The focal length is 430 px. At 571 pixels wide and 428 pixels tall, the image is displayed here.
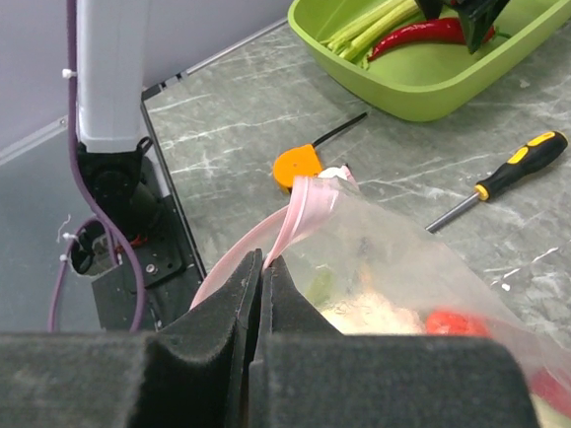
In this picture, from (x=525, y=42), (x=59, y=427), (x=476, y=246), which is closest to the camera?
(x=59, y=427)

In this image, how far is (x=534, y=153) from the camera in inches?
16.70

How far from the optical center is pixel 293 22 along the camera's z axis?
54.5cm

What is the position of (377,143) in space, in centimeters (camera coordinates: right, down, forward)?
(11.0, -8.5, 51.4)

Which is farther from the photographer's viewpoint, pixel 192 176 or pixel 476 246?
pixel 192 176

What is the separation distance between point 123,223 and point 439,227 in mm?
345

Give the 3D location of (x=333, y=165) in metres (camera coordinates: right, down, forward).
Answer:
(0.058, -0.059, 0.514)

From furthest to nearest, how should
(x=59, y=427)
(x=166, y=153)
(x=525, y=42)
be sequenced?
1. (x=166, y=153)
2. (x=525, y=42)
3. (x=59, y=427)

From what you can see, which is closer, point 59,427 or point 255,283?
point 59,427

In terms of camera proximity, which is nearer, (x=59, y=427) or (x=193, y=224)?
(x=59, y=427)

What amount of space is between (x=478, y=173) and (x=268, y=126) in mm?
268

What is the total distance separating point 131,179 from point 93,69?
12.7 cm

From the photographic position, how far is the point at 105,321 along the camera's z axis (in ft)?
1.575

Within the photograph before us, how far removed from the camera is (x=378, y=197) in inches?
18.77

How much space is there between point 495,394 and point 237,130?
0.577 metres

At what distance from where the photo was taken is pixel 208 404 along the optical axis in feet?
0.170

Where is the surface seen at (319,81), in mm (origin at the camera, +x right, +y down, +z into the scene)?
(46, -185, 595)

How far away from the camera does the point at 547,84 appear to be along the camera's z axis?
1.621ft

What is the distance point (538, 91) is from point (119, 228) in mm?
511

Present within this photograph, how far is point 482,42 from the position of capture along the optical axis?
53.6 centimetres

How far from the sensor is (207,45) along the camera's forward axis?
28.52 inches

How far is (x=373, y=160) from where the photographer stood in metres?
0.503

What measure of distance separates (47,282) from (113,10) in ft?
1.177
